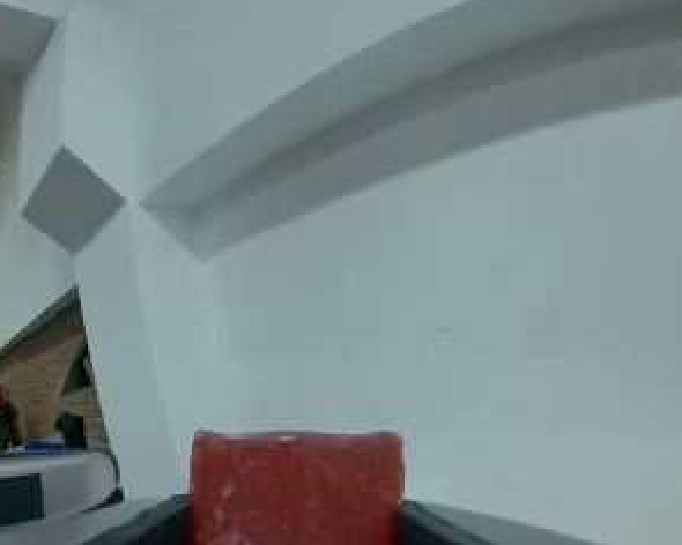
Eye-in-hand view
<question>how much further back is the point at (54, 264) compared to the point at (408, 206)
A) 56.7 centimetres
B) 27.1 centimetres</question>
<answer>A)</answer>
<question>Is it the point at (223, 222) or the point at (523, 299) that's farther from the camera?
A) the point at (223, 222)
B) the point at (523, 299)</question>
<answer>A)</answer>
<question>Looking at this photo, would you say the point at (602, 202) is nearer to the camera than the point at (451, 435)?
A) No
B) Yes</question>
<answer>B)</answer>
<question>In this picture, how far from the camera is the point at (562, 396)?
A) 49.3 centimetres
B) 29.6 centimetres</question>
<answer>A)</answer>
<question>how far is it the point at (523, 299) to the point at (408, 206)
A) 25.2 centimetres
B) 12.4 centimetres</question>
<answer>A)</answer>
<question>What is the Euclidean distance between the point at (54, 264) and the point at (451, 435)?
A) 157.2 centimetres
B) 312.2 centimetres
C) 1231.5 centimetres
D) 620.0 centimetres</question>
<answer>A)</answer>
